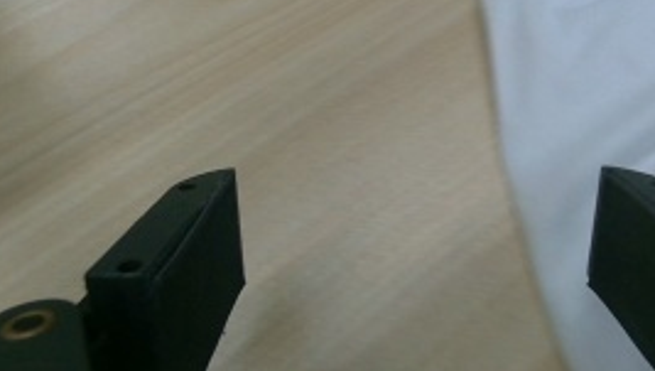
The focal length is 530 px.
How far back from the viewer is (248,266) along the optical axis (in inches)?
5.18

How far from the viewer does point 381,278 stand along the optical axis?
0.127m

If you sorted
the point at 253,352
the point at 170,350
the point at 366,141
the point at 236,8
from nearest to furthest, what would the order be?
the point at 170,350
the point at 253,352
the point at 366,141
the point at 236,8

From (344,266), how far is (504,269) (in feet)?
0.126

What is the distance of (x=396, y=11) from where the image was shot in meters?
0.165

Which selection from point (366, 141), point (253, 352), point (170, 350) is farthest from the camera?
point (366, 141)

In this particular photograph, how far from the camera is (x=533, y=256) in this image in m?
0.126

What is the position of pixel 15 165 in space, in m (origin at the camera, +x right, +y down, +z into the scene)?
(-0.083, -0.005, 0.149)

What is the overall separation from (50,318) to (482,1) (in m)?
0.148

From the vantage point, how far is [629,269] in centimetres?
8.3

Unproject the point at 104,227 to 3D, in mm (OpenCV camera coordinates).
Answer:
(-55, 10, 139)

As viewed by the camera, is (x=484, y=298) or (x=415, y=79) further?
(x=415, y=79)

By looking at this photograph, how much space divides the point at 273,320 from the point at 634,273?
0.077 m

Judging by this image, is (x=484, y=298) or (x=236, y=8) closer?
(x=484, y=298)

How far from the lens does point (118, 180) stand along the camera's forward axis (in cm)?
14.5

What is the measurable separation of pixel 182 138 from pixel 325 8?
6.1 centimetres

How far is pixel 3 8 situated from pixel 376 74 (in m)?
0.121

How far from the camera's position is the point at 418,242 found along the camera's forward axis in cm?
13.1

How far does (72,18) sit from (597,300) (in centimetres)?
17.1

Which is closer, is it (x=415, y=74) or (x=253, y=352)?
(x=253, y=352)

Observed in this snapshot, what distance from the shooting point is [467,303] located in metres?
0.123

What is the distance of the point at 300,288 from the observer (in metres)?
0.128

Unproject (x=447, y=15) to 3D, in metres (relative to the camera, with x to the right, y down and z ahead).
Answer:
(0.038, -0.053, 0.162)
